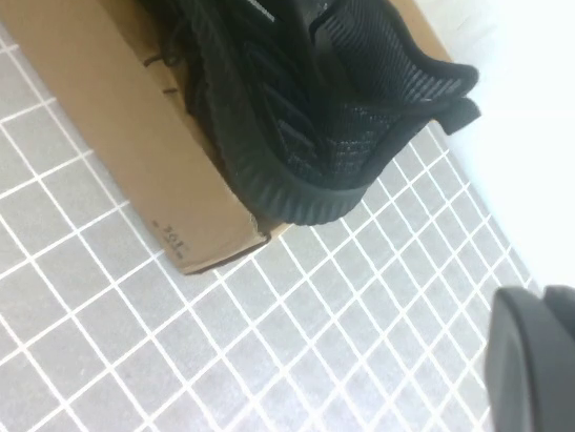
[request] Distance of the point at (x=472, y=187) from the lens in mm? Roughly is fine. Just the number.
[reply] 786
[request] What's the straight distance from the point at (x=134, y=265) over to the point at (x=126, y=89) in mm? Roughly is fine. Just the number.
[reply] 142
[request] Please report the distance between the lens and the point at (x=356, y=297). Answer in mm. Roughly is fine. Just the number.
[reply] 621
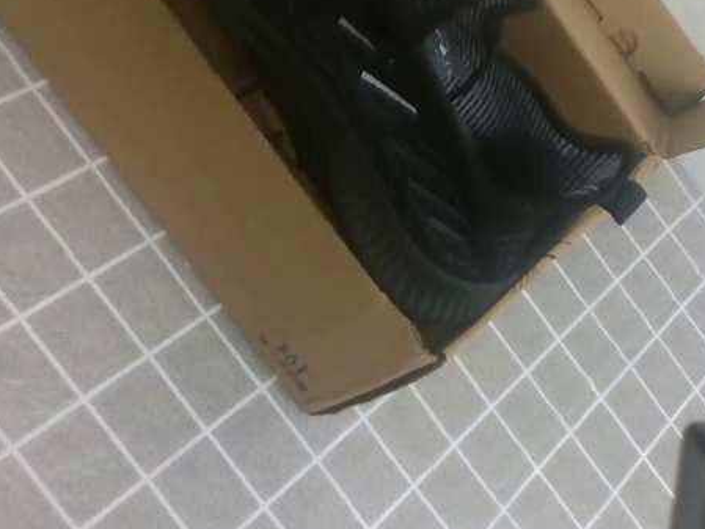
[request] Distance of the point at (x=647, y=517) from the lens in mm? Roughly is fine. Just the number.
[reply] 603
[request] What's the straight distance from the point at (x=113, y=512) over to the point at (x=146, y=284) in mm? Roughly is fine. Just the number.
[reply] 116
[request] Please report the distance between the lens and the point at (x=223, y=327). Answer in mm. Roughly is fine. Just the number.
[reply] 503
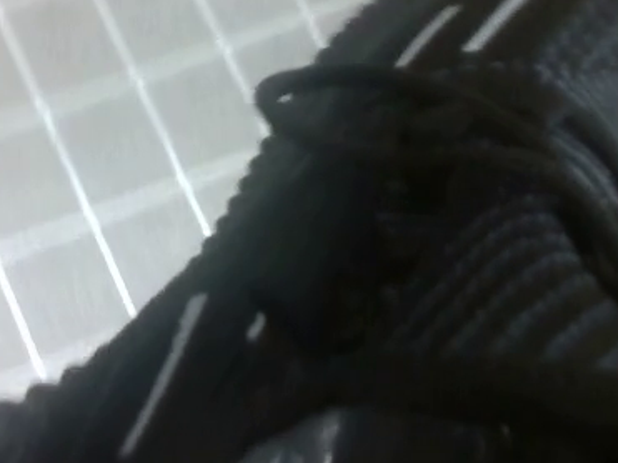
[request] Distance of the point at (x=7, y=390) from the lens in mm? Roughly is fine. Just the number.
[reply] 358
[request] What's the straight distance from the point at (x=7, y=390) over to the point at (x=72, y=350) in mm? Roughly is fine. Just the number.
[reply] 27
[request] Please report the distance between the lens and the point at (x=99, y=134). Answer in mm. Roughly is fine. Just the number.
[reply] 386
